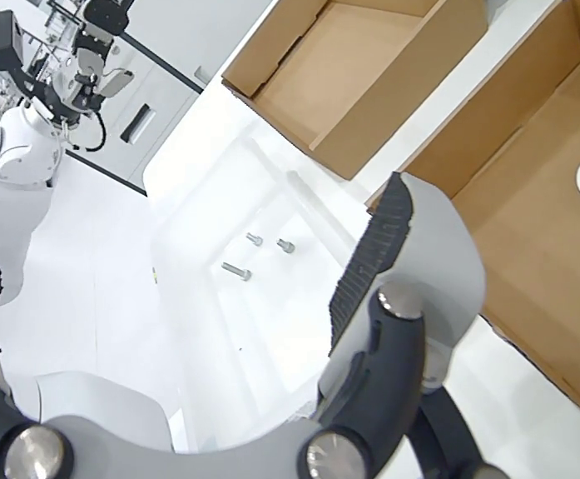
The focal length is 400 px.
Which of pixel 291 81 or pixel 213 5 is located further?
pixel 213 5

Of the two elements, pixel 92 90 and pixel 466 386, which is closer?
pixel 466 386

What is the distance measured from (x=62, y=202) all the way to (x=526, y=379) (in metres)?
4.03

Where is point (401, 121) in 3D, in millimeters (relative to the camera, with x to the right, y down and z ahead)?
(116, -126, 452)

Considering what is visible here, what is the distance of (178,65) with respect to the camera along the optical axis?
3.409 feet

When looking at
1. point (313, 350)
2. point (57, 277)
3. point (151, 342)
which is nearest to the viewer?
point (313, 350)

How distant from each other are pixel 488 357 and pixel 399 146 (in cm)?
21.9

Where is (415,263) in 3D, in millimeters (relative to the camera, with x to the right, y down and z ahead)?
(25, 5, 93)

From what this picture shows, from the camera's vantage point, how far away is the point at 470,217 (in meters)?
0.37

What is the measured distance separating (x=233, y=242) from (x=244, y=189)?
3.30 inches

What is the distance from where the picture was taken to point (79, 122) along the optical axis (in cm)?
46.9

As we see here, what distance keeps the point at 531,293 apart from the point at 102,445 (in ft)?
1.06

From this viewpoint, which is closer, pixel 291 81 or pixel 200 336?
pixel 200 336

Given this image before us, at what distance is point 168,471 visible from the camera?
0.06 metres

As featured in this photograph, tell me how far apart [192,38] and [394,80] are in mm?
796

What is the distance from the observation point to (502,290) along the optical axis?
0.33m

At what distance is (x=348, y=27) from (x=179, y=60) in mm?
626

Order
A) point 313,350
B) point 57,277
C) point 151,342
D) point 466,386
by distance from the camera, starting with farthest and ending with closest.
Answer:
point 57,277 → point 151,342 → point 313,350 → point 466,386

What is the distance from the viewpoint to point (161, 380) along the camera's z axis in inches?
62.36

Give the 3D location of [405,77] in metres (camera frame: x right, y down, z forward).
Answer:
(0.115, -0.164, 0.421)

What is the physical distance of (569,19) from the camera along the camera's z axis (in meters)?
0.32

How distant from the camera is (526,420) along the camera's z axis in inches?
11.68

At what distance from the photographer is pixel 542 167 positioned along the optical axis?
346 millimetres
